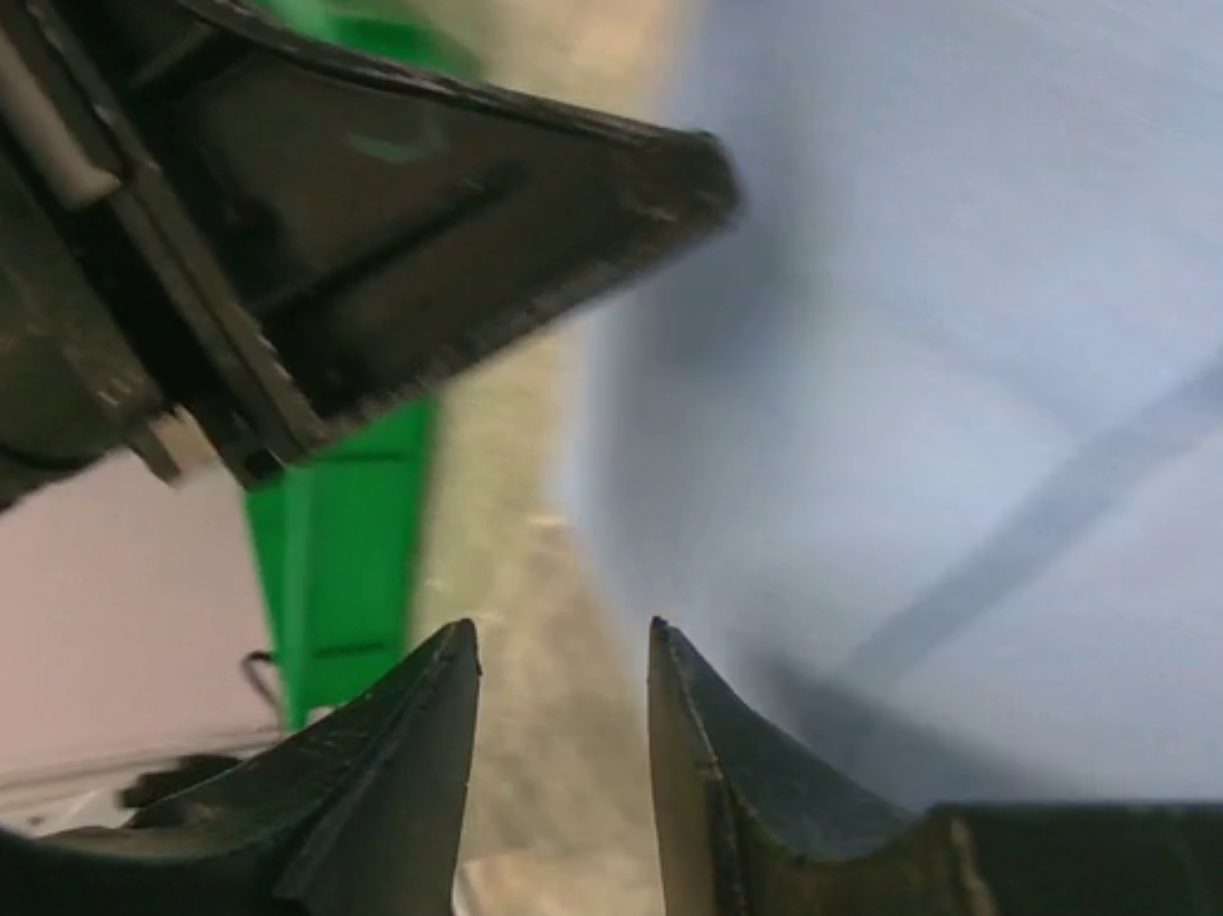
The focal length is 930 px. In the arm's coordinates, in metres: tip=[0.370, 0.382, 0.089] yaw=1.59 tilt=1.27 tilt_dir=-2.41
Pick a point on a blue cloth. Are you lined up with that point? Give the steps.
Blue cloth: at (959, 445)
Going straight down, the gripper lands at: (907, 613)
Error right in the picture ≈ 0.013 m
Error up in the picture ≈ 0.032 m
Picture right, in the arm's axes = (cos(yaw), sin(yaw)) = (cos(1.59), sin(1.59)) = (-0.019, 1.000)
Picture up, in the arm's axes = (-sin(yaw), cos(yaw)) = (-1.000, -0.019)
Move = error right · picture right + error up · picture up = 0.013 · (-0.019, 1.000) + 0.032 · (-1.000, -0.019) = (-0.032, 0.012) m
New position = tip + move = (0.370, 0.382) + (-0.032, 0.012) = (0.338, 0.394) m
Distance to move = √((-0.032)² + 0.012²) = 0.034 m
Lined up (within 0.02 m)? 0.034 ≥ 0.02, so no
